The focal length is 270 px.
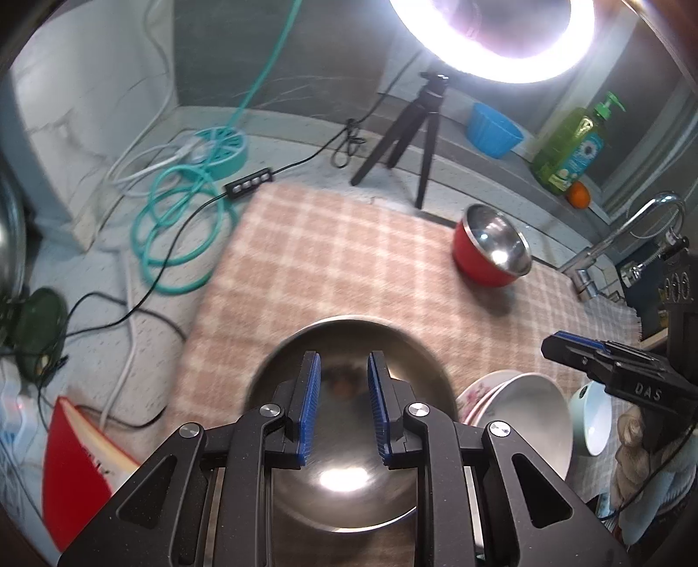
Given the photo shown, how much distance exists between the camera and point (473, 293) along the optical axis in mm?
303

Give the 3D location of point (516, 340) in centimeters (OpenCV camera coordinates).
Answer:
(21.9, 6.5, 28.7)

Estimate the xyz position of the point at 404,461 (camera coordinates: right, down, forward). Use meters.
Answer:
(0.018, 0.050, 0.066)

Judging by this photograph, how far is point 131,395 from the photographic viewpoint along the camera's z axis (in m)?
0.193

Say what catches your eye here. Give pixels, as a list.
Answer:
- big steel bowl (349, 457)
- counter (87, 271)

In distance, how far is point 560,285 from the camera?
0.369 m

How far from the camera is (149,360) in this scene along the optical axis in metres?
0.216

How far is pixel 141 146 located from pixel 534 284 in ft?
2.178

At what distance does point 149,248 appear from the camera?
0.872 ft

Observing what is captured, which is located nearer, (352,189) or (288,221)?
(288,221)

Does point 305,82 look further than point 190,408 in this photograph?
Yes

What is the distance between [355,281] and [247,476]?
0.232m

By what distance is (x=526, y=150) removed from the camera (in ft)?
1.446

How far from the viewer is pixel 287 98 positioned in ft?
1.146

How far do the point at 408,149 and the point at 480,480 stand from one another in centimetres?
45.4

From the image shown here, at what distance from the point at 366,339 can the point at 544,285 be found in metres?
0.358

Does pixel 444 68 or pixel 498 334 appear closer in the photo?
pixel 498 334

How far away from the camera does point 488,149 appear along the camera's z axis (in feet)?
1.262
